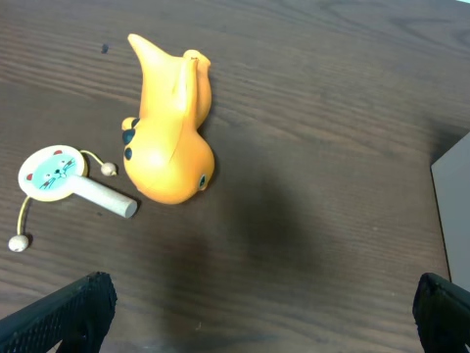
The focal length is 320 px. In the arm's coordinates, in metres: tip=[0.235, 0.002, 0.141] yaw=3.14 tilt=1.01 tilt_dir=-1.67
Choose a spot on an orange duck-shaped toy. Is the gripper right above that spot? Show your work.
Orange duck-shaped toy: at (169, 156)
Going straight down, the gripper lands at: (224, 335)
Gap right in the image: about -0.048 m
Gap up in the image: about 0.105 m
Image right, in the arm's axes = (cos(yaw), sin(yaw)) = (cos(3.14), sin(3.14)) = (-1.000, 0.002)
Image up, in the arm's axes = (-sin(yaw), cos(yaw)) = (-0.002, -1.000)
Move = gap right * image right + gap up * image up = -0.048 * (-1.000, 0.002) + 0.105 * (-0.002, -1.000) = (0.048, -0.105) m
New position = tip + move = (0.235, 0.002) + (0.048, -0.105) = (0.283, -0.103) m
Distance to move = sqrt(0.048^2 + (-0.105)^2) = 0.115 m
Lined up (within 0.02 m)? 0.115 >= 0.02, so no
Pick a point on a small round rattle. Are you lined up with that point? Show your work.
Small round rattle: at (54, 170)
Going straight down, the gripper lands at: (224, 335)
Gap right in the image: about -0.148 m
Gap up in the image: about 0.118 m
Image right, in the arm's axes = (cos(yaw), sin(yaw)) = (cos(3.14), sin(3.14)) = (-1.000, 0.002)
Image up, in the arm's axes = (-sin(yaw), cos(yaw)) = (-0.002, -1.000)
Move = gap right * image right + gap up * image up = -0.148 * (-1.000, 0.002) + 0.118 * (-0.002, -1.000) = (0.148, -0.118) m
New position = tip + move = (0.235, 0.002) + (0.148, -0.118) = (0.383, -0.116) m
Distance to move = sqrt(0.148^2 + (-0.118)^2) = 0.189 m
Lined up (within 0.02 m)? 0.189 >= 0.02, so no
